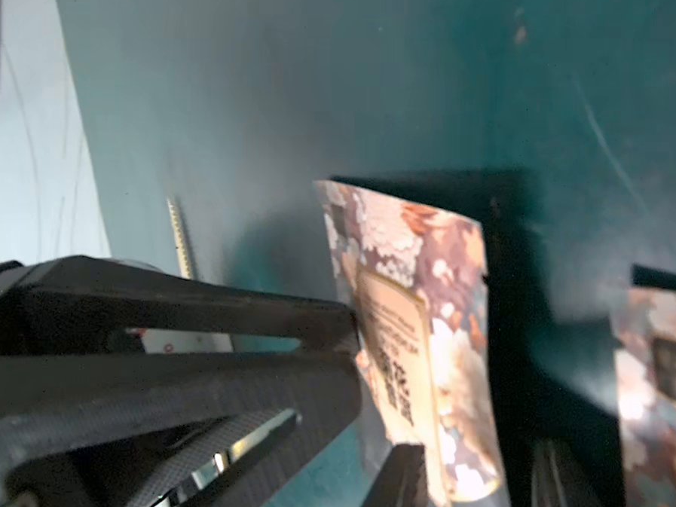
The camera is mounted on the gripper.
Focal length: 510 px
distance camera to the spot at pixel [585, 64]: 6.8 cm
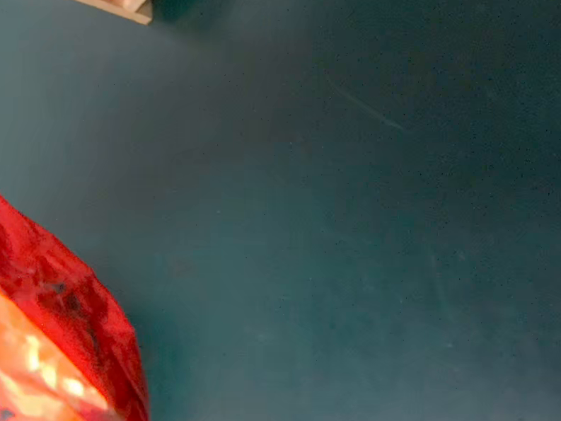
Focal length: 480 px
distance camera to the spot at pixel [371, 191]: 22.1 cm
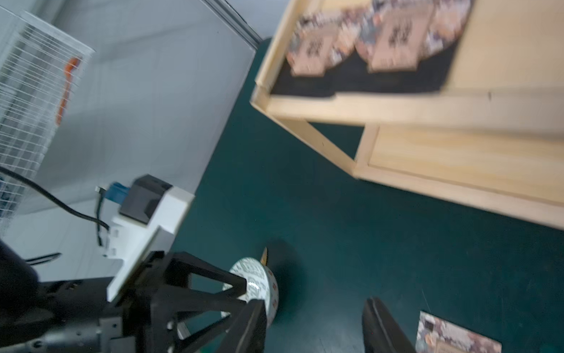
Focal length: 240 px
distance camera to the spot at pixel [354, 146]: 42.6 cm
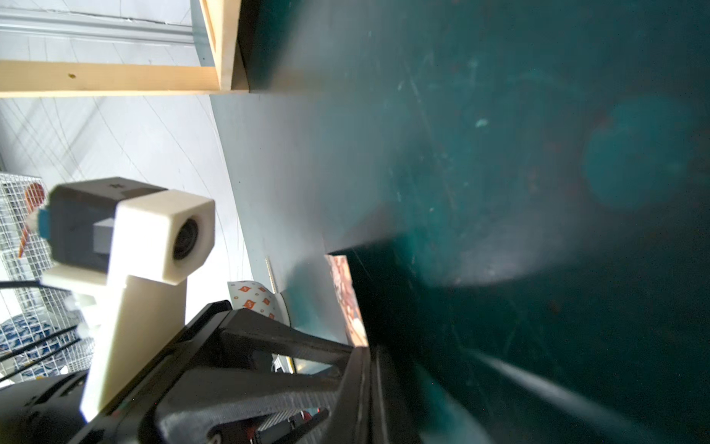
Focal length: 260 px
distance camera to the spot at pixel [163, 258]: 9.8 cm
